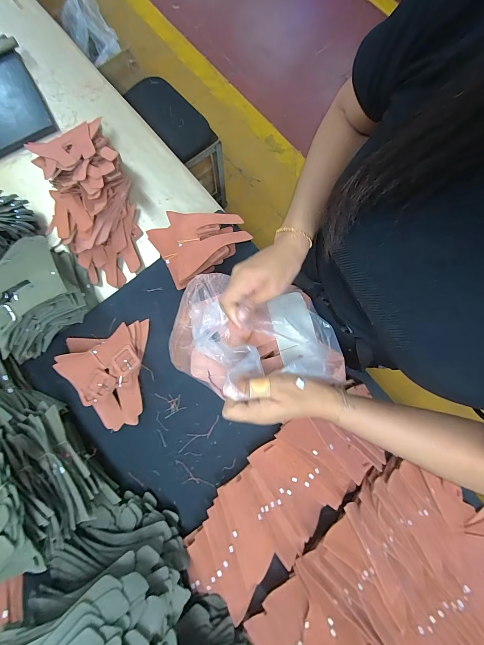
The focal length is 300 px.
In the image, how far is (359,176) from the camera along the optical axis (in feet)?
0.73

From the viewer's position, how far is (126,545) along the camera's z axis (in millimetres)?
526

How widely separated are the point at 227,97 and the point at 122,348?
5.081 ft

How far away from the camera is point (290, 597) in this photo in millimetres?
567

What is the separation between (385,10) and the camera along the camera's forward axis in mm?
1459

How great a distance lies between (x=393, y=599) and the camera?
559 mm

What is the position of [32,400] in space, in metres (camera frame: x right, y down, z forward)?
(-0.394, 0.135, 0.574)

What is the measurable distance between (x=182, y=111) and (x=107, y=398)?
950mm

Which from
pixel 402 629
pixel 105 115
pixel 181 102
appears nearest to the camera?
pixel 402 629

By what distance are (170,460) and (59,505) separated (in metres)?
0.20

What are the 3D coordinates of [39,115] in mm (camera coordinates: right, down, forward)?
(-533, -551, 695)

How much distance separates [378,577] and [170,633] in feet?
1.08

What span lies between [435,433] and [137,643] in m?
0.42

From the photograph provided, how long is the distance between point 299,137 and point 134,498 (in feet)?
5.40

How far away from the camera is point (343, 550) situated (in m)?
0.55

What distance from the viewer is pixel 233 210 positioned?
1.38 metres

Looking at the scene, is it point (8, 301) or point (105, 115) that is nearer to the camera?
point (8, 301)

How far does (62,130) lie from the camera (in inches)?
27.62

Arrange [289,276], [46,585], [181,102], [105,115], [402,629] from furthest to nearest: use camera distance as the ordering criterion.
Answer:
[181,102] → [105,115] → [402,629] → [46,585] → [289,276]

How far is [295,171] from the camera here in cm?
145.8

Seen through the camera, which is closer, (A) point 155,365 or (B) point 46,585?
(B) point 46,585

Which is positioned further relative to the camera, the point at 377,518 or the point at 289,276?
the point at 377,518

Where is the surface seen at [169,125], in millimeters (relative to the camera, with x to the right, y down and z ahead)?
(-252, -692, 935)
